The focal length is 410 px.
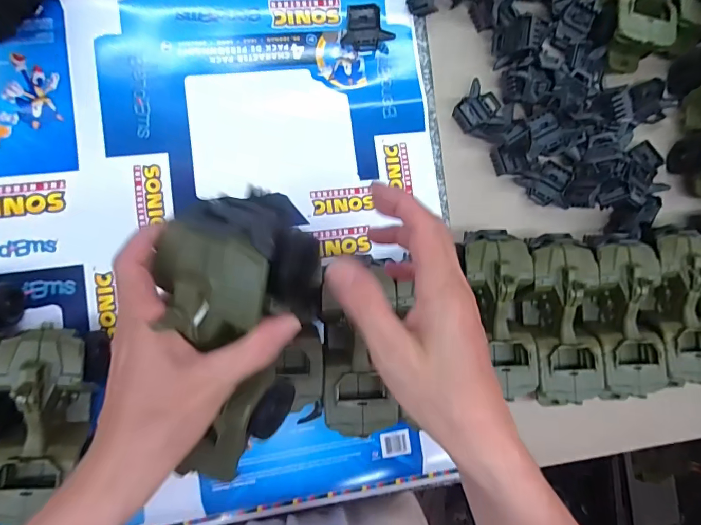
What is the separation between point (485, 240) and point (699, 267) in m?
0.249

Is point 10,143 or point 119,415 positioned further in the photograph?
point 10,143

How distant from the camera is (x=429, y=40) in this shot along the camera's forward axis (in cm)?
52.5

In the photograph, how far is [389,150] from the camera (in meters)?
0.517

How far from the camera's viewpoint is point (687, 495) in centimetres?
119.1

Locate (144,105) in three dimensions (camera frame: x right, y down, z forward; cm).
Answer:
(-24.2, -18.4, 47.9)

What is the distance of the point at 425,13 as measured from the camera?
0.511 metres

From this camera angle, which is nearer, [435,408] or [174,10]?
[435,408]

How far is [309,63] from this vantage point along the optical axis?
1.664 feet

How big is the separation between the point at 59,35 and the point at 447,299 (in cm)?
54.3

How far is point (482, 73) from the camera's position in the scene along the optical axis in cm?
52.4

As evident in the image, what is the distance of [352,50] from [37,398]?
1.665 feet

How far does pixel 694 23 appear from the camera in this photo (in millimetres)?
506

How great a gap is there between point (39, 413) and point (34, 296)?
0.446 feet

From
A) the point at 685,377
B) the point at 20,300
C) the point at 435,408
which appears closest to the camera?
the point at 435,408

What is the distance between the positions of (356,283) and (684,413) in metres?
0.914

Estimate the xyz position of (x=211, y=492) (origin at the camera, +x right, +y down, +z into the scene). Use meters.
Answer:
(-0.154, 0.257, 0.460)

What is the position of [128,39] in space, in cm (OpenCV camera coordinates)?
(-26.1, -26.2, 47.9)

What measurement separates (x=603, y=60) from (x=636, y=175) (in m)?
0.158

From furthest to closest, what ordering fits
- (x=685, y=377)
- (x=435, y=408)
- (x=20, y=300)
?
1. (x=685, y=377)
2. (x=20, y=300)
3. (x=435, y=408)

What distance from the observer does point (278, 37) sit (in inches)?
19.89

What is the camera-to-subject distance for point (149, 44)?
481mm

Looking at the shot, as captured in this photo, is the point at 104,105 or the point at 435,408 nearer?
the point at 435,408
